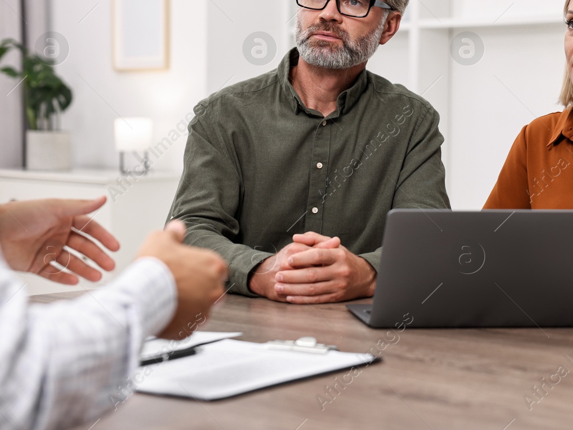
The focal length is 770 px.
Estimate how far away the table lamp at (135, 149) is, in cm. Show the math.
Edge pixels: (133, 117), (133, 175)
True size across the line of sight ≈ 29.1 cm
Size in pixels = 175 − 117 = 58 px
Depth = focal length × true size ÷ size in pixels = 770 × 29.1 ÷ 58 = 386.3 cm
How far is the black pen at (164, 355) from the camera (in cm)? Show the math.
Edge pixels: (139, 362), (195, 349)
True size across the line of sight ≈ 7.2 cm
Size in pixels = √((195 − 139)² + (362 − 349)²) = 57 px
Depth = focal length × true size ÷ size in pixels = 770 × 7.2 ÷ 57 = 97.3 cm
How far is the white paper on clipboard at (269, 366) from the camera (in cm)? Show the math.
Edge pixels: (135, 388), (375, 357)
True size across the line of sight ≈ 28.7 cm
Size in pixels = √((375 − 135)² + (388 − 357)²) = 242 px
Depth = focal length × true size ÷ size in pixels = 770 × 28.7 ÷ 242 = 91.3 cm
